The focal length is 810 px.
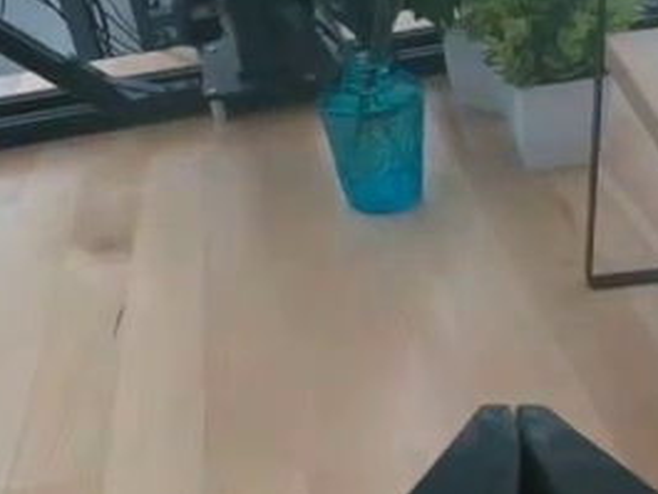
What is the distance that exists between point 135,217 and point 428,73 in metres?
0.294

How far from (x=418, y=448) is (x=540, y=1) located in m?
0.297

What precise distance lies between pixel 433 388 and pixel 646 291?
139 mm

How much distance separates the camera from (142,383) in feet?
1.447

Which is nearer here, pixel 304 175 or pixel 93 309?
pixel 93 309

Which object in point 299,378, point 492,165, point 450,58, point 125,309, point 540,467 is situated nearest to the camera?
point 540,467

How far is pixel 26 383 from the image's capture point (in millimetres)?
457

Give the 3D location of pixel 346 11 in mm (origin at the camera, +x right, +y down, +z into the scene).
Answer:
(15, -166, 587)

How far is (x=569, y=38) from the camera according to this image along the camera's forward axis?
507 millimetres

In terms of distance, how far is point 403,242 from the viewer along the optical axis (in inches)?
20.32

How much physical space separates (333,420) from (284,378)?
0.045 m

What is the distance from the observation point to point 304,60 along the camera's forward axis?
719 mm

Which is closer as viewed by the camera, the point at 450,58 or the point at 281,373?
the point at 281,373

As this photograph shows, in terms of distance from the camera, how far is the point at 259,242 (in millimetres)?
542

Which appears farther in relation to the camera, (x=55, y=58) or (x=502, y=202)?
(x=55, y=58)

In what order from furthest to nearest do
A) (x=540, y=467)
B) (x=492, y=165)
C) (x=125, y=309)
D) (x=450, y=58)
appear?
(x=450, y=58) → (x=492, y=165) → (x=125, y=309) → (x=540, y=467)

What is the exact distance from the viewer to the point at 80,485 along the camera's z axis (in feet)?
1.263

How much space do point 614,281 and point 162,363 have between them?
0.847ft

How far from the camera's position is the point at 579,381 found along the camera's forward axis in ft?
1.269

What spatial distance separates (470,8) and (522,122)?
0.093m

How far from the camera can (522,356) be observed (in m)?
0.410

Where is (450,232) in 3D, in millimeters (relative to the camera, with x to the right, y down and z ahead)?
(80, -9, 519)

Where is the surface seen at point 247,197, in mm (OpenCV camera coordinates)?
(-56, -35, 597)
